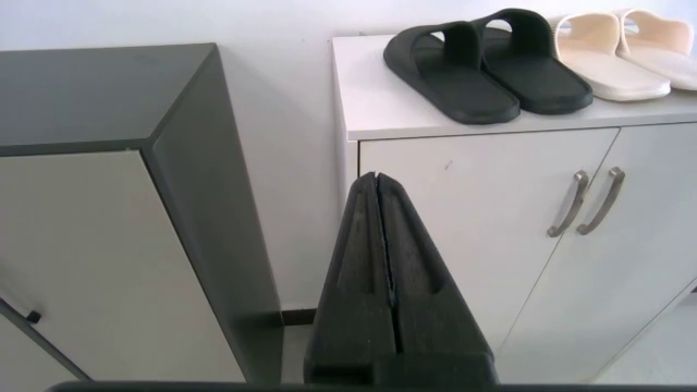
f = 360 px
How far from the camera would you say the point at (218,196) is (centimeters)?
48.7 cm
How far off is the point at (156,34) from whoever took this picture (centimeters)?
49.8 cm
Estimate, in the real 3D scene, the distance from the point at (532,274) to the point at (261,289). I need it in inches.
20.0 in
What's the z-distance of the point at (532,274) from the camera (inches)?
17.9 in
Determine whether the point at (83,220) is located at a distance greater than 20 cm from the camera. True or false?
true
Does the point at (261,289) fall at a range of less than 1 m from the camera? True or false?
true
